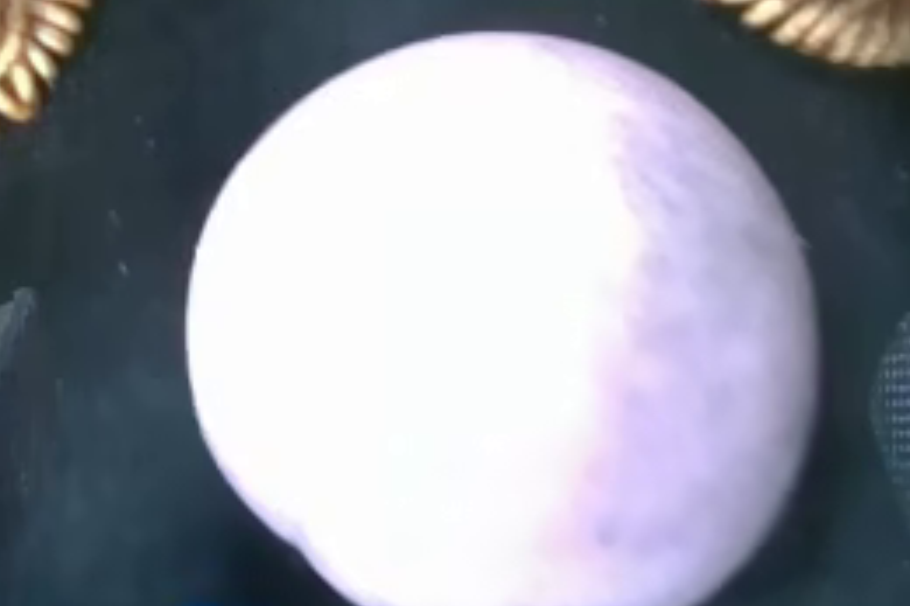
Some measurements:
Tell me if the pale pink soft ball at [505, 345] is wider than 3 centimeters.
yes
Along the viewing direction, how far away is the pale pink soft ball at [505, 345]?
103 millimeters
